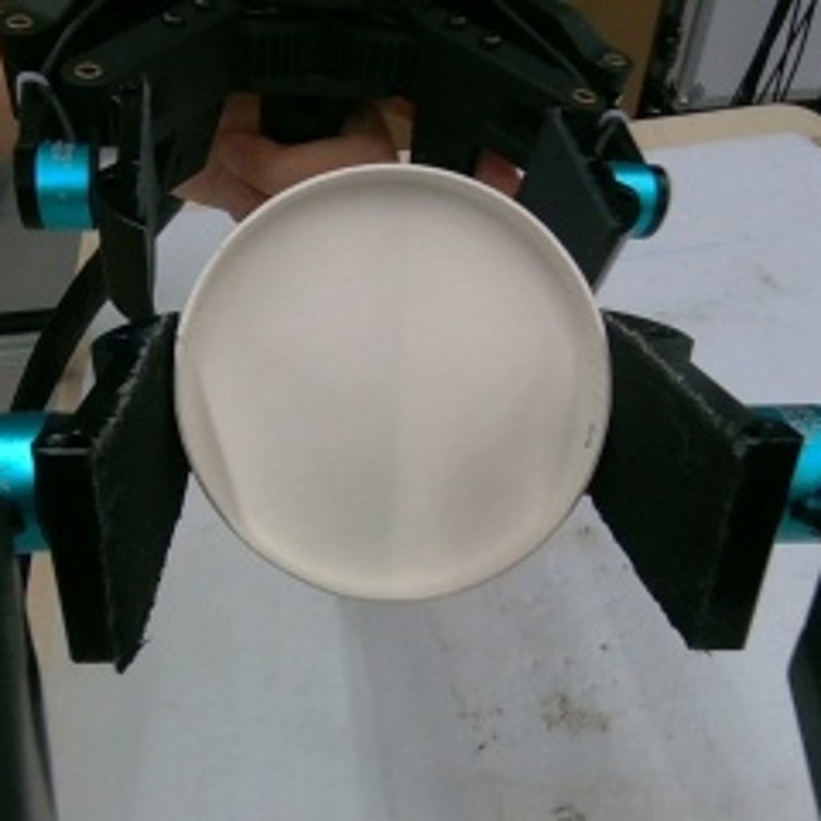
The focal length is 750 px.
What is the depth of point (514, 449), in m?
0.10
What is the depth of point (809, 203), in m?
0.47
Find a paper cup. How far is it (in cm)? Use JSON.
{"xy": [391, 378], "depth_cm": 9.9}
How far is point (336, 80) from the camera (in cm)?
17.8
